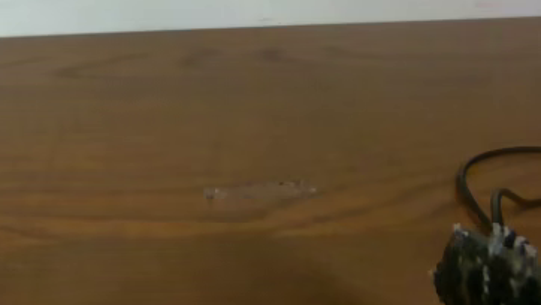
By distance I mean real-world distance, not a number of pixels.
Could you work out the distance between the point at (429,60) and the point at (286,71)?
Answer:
Just about 6.3 inches.
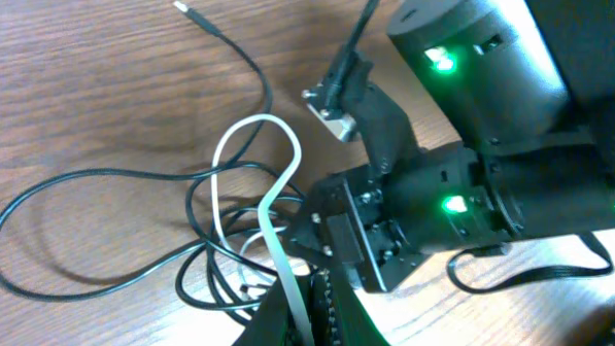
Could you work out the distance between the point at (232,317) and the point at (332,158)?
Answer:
Just about 6.6 inches.
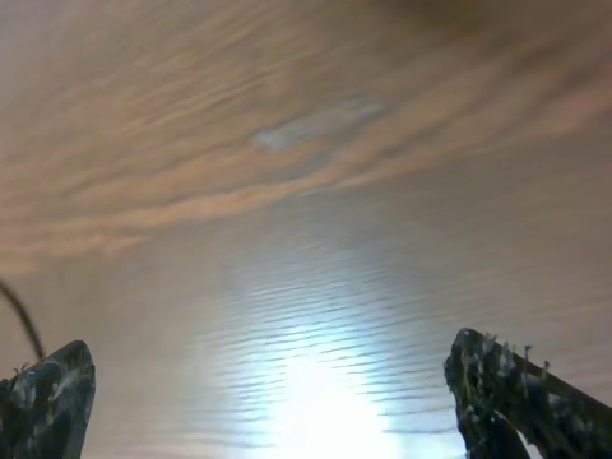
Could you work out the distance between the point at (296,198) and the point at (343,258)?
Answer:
Just about 2.0 inches.
